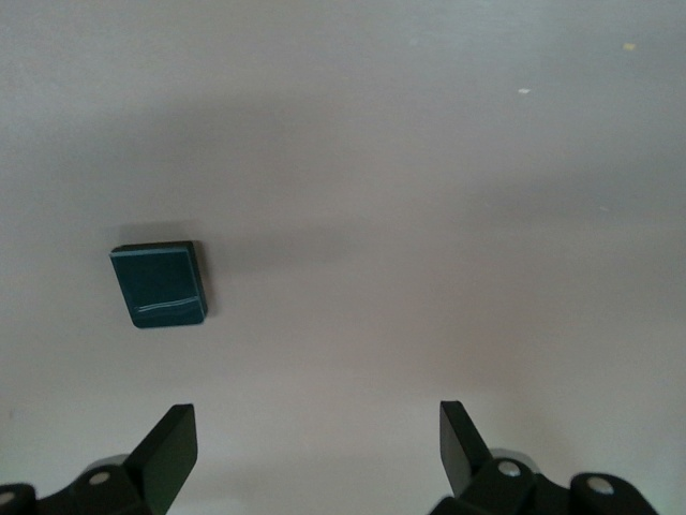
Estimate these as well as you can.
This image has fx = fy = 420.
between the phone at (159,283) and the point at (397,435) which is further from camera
point at (397,435)
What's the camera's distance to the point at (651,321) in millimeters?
437
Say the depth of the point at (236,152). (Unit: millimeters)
348
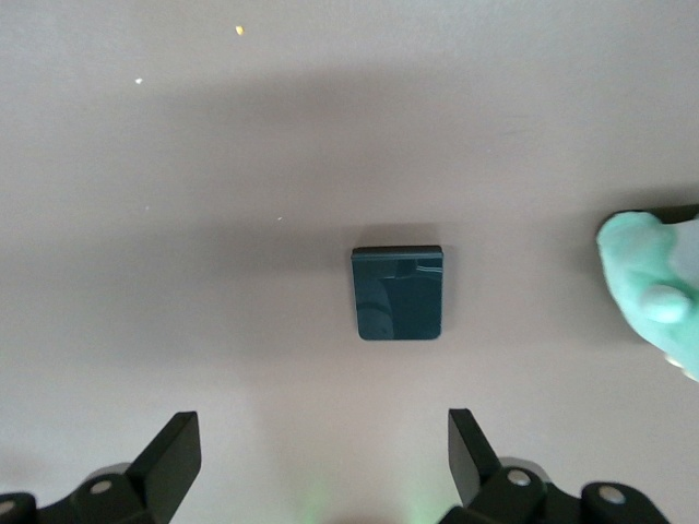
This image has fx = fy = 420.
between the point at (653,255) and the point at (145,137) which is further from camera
point at (145,137)
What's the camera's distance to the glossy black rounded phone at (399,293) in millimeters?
338
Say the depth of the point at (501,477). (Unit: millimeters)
104
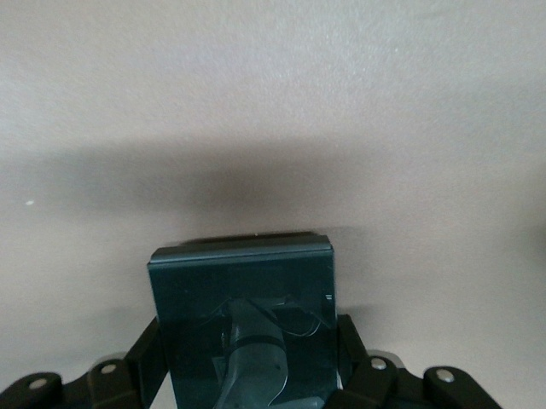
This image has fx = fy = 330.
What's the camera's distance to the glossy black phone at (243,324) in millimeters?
125
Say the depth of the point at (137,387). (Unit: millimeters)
114
